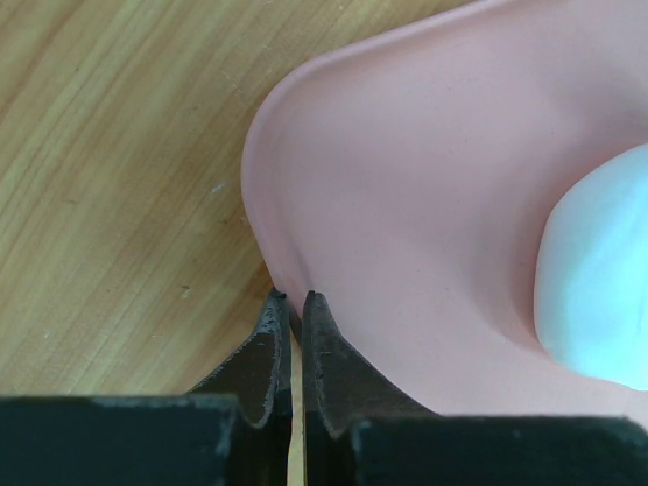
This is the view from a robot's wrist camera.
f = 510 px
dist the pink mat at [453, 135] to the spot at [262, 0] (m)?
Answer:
About 0.069 meters.
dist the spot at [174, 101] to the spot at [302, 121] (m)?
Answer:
About 0.036 meters.
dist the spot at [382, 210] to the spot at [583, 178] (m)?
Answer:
About 0.066 meters.
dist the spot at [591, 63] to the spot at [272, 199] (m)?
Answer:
About 0.112 meters.
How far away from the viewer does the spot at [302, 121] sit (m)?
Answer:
About 0.146 meters.
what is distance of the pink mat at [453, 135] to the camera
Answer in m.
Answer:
About 0.158 meters.
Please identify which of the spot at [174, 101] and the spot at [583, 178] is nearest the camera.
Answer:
The spot at [174, 101].
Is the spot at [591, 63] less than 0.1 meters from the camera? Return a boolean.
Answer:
False
